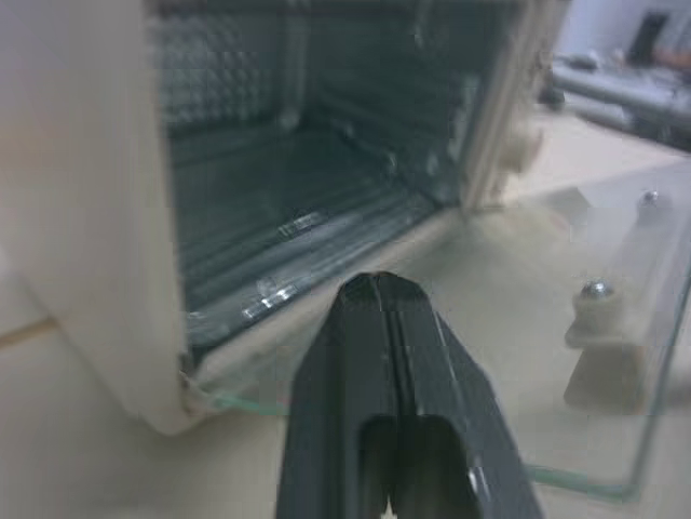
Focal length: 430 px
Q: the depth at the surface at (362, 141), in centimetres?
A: Approx. 39.8 cm.
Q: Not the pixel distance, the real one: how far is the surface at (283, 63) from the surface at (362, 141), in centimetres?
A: Approx. 10.6 cm.
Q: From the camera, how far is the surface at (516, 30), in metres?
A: Approx. 0.264 m.
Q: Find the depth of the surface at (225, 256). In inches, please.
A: Approx. 9.9 in.
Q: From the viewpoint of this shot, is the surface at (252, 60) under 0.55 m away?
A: Yes.
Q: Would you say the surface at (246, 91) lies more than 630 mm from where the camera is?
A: No.
